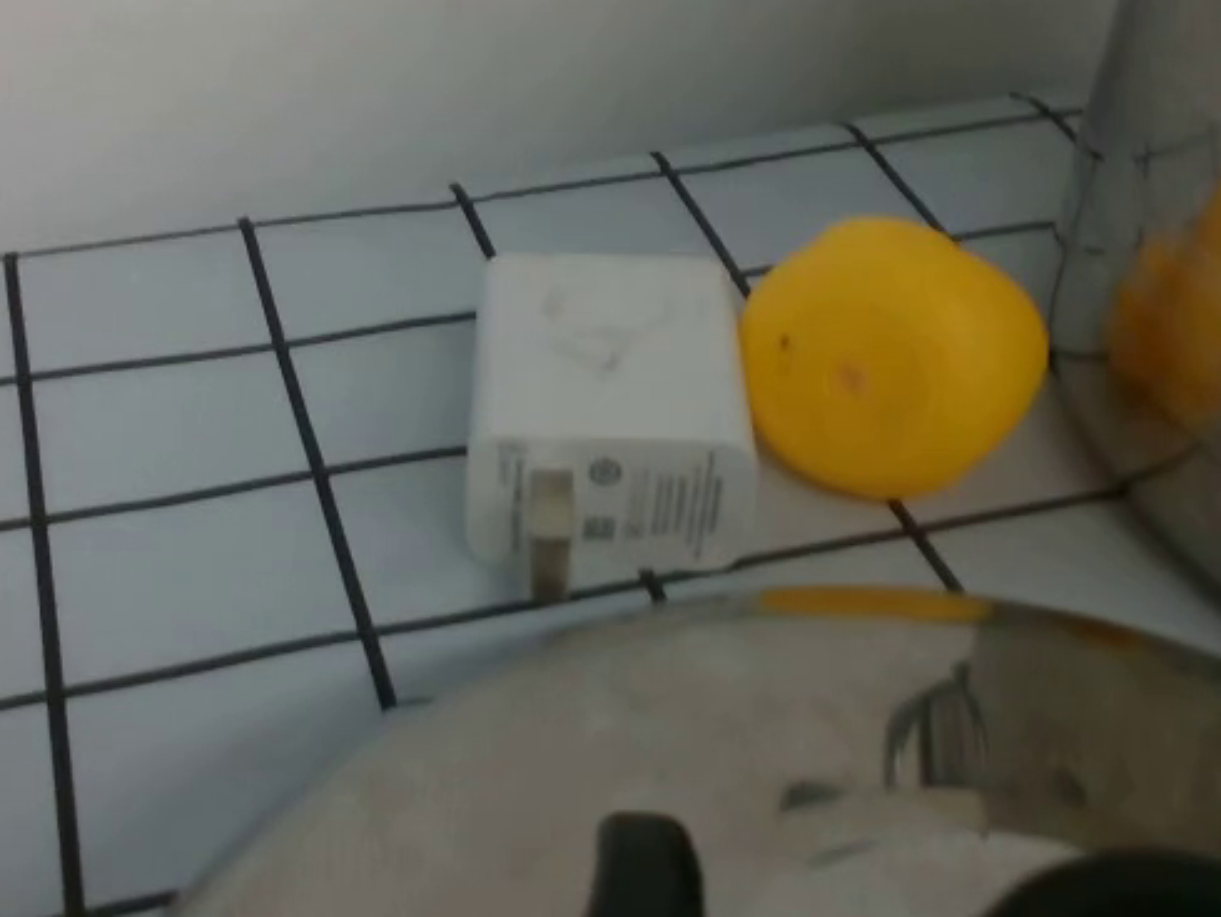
The real width of the yellow ball is roughly 5.5 cm.
In camera coordinates, the yellow ball has a depth of 29.4 cm.
